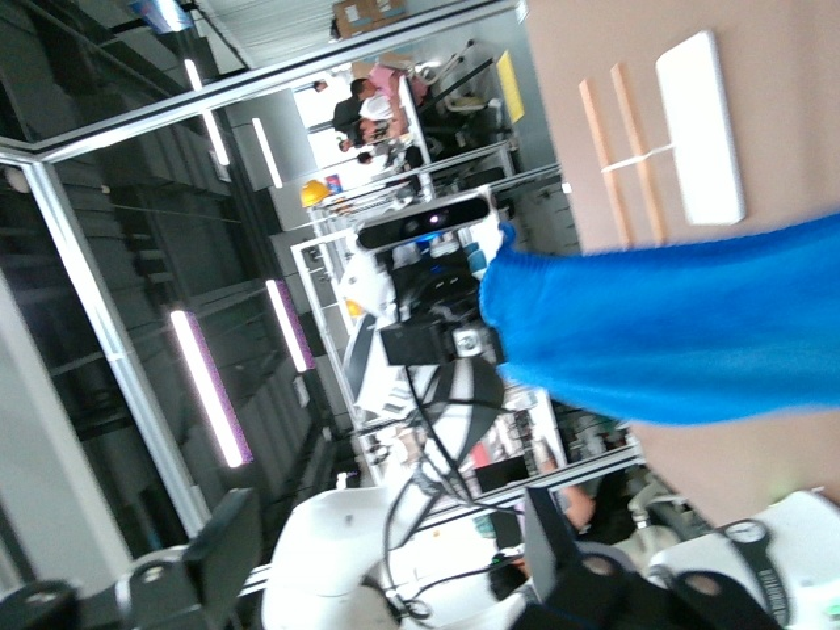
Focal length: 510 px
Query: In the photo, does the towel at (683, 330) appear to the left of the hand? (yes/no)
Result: No
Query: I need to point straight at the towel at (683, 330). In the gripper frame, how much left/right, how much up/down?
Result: 14.1 cm to the right, then 4.3 cm up
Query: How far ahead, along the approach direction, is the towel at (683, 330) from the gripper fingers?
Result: 9.2 cm
